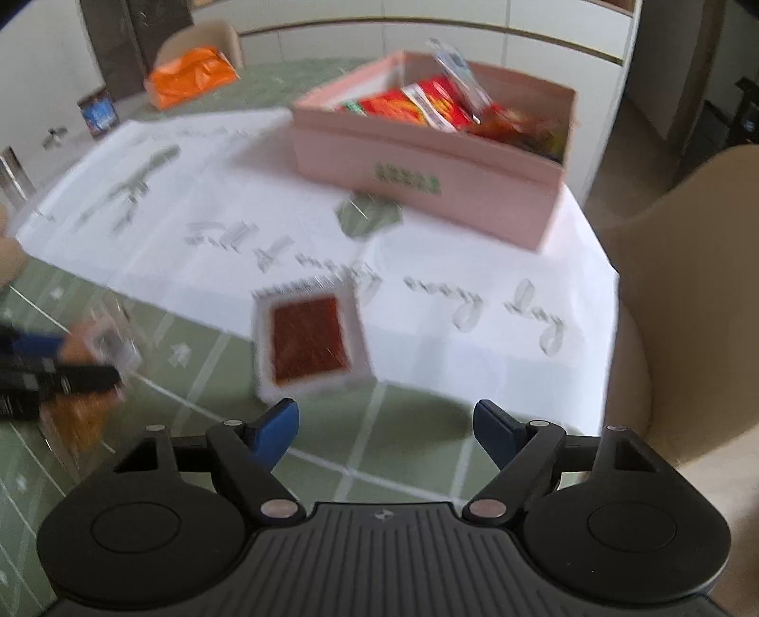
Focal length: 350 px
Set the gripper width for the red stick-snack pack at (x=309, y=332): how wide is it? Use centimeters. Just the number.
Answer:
6.0
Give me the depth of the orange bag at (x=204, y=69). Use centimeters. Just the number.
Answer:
44.6
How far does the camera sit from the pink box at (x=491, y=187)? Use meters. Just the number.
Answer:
0.201
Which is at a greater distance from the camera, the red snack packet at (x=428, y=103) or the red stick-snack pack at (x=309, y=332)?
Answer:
red snack packet
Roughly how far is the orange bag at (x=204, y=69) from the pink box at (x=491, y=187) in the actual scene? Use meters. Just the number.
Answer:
0.588
